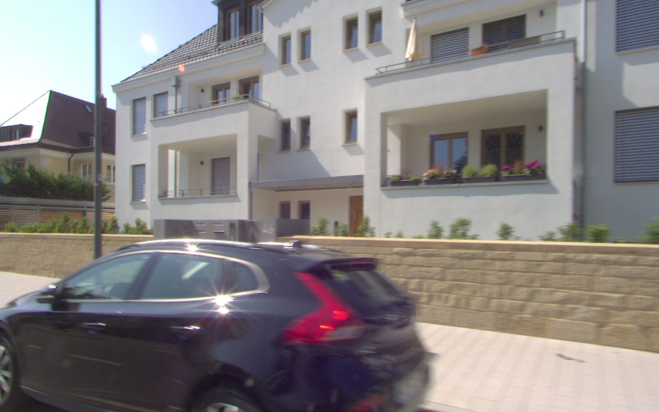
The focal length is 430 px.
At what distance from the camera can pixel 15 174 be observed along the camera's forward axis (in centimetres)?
1973

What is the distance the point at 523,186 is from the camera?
10293mm

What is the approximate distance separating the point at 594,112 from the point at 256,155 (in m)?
9.80

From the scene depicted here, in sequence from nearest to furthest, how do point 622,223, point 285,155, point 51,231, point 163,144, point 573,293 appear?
1. point 573,293
2. point 622,223
3. point 51,231
4. point 285,155
5. point 163,144

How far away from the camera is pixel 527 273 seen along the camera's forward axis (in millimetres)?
6120

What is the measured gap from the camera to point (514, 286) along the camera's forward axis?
6.17m

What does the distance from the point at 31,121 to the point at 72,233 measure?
89.3ft

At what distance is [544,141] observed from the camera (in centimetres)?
1195

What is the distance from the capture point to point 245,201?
14.5m

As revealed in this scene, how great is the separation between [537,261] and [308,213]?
12.4 meters

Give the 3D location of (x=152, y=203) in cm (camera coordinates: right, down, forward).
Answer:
(-800, -10, 1926)

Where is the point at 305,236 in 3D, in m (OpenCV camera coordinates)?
(-0.47, 0.57, 8.44)

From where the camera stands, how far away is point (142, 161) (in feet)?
64.7

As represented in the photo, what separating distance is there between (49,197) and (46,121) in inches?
567

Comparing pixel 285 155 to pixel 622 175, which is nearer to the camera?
pixel 622 175

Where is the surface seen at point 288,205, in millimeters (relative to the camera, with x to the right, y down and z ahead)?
(-1572, -32, 16572)

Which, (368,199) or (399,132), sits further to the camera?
(399,132)

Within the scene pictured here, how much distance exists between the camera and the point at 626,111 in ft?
35.3

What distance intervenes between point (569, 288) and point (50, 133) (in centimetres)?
3553

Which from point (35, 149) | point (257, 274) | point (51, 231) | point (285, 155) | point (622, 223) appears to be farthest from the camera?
point (35, 149)

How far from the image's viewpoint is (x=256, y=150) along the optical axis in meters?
14.8

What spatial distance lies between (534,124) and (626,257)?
732cm

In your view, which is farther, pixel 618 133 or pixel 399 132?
pixel 399 132
